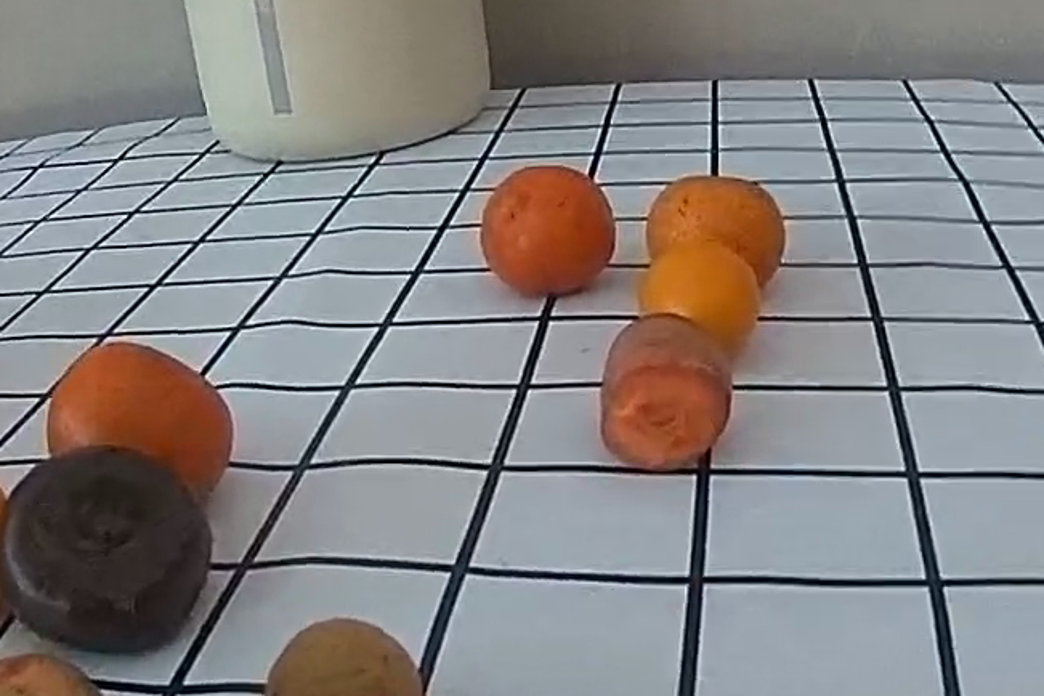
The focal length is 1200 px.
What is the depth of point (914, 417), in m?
0.261
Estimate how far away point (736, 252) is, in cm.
30.9
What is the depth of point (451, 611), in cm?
22.7
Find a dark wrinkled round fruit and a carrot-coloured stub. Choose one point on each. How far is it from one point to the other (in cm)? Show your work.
Dark wrinkled round fruit: at (101, 541), depth ≈ 22.5 cm
Carrot-coloured stub: at (663, 411), depth ≈ 24.8 cm
Offset across the image ≈ 11.6 cm
Depth offset = 24.8 − 22.5 = 2.3 cm
Straight-line distance = √(offset across the image² + depth offset²) = √(11.6² + 2.3²) = 11.8 cm
